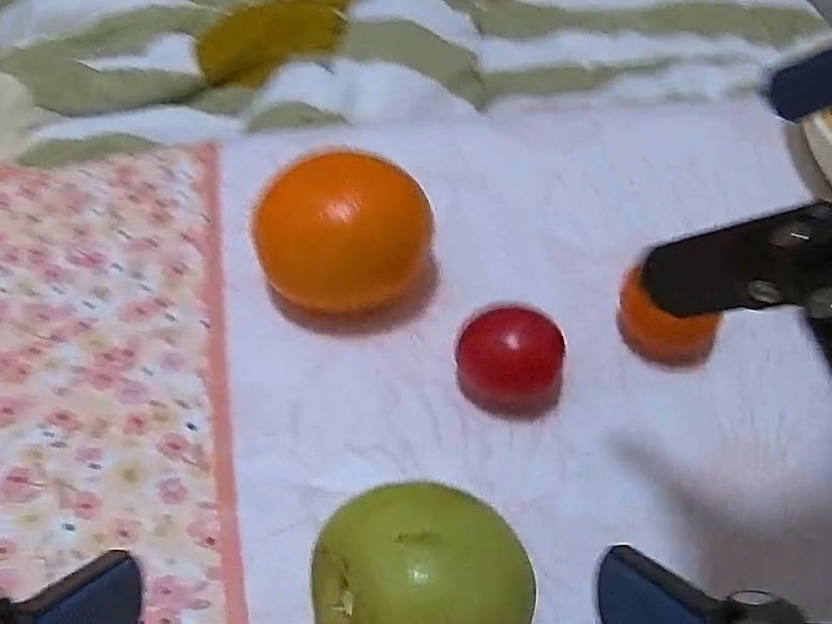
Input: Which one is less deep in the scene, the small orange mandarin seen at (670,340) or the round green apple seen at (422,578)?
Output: the round green apple
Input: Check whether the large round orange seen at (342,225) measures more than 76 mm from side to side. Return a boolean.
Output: false
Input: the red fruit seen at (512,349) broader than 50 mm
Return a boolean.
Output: false
